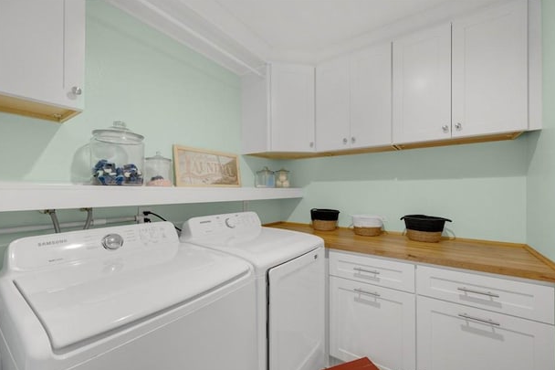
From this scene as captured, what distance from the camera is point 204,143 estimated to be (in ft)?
6.53

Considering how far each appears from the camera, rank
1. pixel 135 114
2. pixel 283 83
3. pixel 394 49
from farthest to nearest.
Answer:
pixel 283 83 > pixel 394 49 > pixel 135 114

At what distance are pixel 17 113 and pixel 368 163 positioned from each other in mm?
2339

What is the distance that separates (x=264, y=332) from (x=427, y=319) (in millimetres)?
992

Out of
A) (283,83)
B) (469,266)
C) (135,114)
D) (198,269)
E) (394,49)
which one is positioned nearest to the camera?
(198,269)

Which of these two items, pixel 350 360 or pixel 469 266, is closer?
pixel 469 266

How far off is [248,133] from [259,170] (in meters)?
0.41

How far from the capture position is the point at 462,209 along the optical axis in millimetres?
1845

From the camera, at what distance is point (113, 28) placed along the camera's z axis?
1465 millimetres

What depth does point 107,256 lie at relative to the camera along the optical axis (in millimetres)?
1070

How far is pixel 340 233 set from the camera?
2.15 metres

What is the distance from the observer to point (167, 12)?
5.20ft

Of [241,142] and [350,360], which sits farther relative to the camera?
[241,142]

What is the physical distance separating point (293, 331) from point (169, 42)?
6.73 feet

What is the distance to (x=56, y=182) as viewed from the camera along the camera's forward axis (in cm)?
124

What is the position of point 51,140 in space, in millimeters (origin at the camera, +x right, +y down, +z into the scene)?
(-1130, -223, 1237)

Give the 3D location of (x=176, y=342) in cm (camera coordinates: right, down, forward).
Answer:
(-32, 49, 76)

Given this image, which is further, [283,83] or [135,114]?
[283,83]

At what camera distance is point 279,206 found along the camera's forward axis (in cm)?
279

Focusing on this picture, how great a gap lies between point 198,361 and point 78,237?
28.9 inches

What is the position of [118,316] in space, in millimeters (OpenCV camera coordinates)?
(-425, 351, 650)

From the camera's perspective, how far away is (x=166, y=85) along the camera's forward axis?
1.73 metres

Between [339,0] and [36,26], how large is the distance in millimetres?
1629
